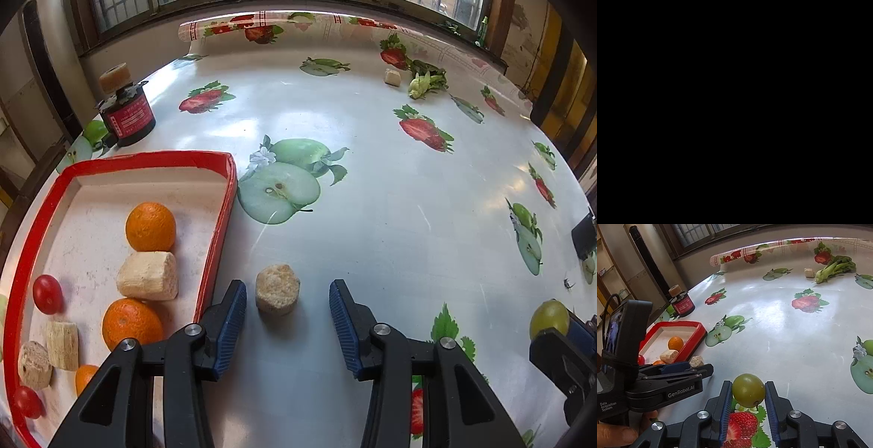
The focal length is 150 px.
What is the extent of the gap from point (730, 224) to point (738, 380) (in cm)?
179.8

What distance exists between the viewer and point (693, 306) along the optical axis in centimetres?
44.7

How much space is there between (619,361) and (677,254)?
86.58 inches

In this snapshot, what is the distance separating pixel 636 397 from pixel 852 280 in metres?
0.45

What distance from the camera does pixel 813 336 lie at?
0.693 ft

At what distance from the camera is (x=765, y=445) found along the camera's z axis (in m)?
0.13

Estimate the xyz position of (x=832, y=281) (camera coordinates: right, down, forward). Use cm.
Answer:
(22.8, -13.5, 29.9)

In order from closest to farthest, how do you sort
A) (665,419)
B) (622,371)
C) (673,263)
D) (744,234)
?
(622,371) < (665,419) < (744,234) < (673,263)

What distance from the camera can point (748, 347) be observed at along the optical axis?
0.25 metres

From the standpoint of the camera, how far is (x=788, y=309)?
280 millimetres

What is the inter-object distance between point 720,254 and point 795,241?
0.28 meters

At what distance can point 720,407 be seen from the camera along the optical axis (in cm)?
8.3

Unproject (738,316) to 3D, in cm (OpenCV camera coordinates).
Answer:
(0.8, -4.1, 32.3)

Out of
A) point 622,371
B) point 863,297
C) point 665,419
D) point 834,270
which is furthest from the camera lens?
point 834,270

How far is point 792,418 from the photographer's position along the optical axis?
6.7 centimetres

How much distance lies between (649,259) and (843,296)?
2.00 metres

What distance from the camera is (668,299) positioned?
6.283ft

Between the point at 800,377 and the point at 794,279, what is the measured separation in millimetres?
289

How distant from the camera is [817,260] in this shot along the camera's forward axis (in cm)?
39.6

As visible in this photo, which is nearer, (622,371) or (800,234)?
(622,371)

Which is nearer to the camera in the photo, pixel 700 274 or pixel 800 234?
pixel 800 234

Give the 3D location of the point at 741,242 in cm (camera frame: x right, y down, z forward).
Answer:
(4.2, -89.5, 126.8)

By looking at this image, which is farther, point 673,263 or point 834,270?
point 673,263
